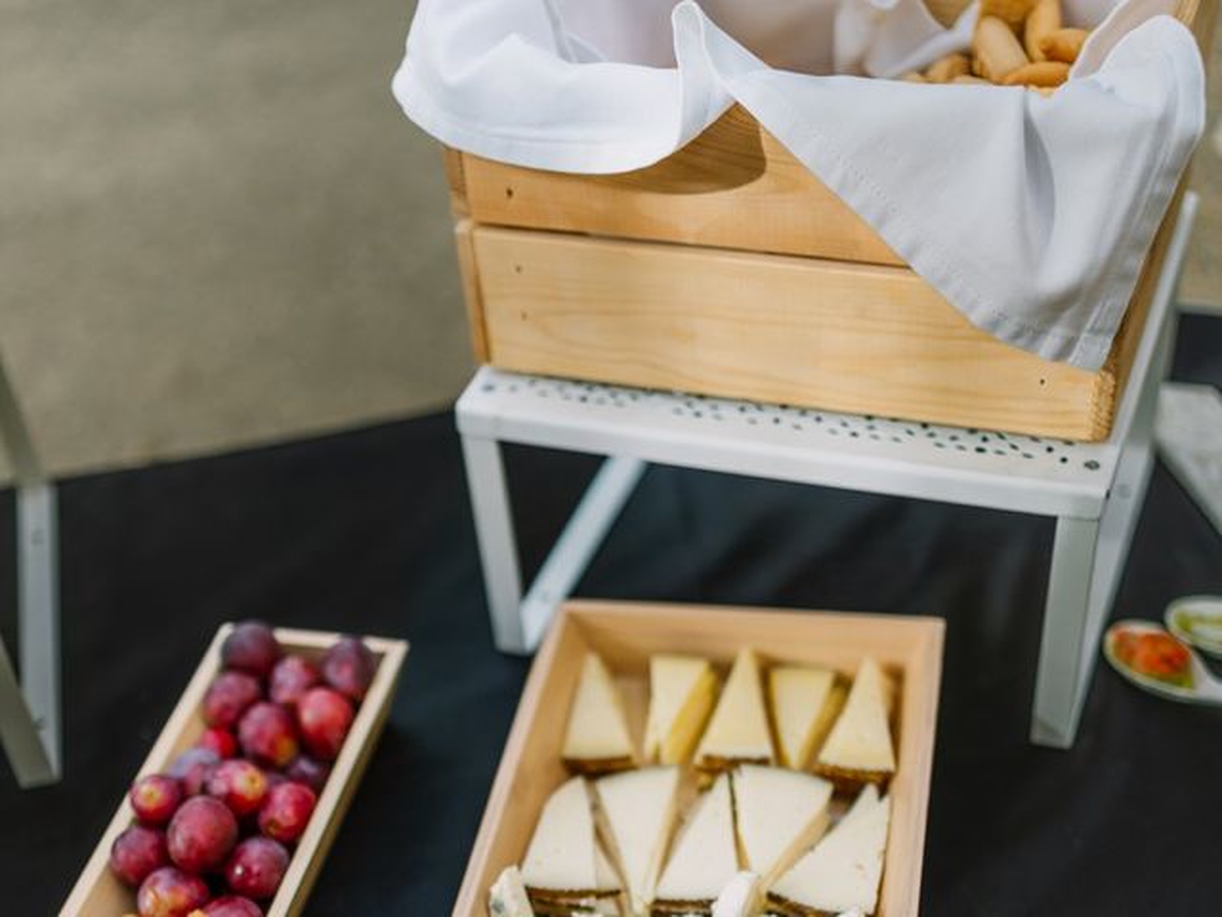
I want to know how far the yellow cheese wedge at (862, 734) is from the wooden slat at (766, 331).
20.2 centimeters
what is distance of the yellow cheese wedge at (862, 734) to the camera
106.4 centimeters
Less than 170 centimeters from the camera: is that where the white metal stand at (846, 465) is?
Yes
